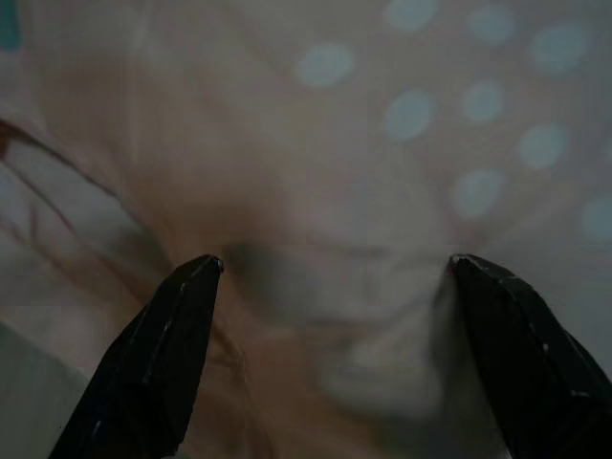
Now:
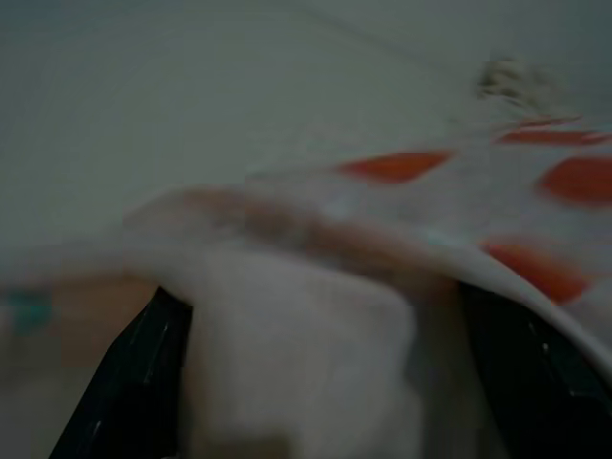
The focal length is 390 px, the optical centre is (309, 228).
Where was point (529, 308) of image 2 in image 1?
on the gripper
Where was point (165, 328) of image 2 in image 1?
on the gripper
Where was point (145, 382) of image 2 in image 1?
on the gripper
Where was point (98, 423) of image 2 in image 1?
on the gripper
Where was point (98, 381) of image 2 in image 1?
on the gripper
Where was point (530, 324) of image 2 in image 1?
on the gripper
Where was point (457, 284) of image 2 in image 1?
moved
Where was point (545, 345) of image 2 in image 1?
on the gripper
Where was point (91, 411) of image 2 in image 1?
on the gripper
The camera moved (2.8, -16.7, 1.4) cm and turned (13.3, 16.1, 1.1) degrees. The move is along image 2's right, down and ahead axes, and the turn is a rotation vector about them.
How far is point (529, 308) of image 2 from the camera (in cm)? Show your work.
In image 1: it moves with the camera, so can't triangulate
Estimated depth ≈ 7.7 cm
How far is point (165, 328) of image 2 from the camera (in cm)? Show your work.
In image 1: it moves with the camera, so can't triangulate
Estimated depth ≈ 7.1 cm
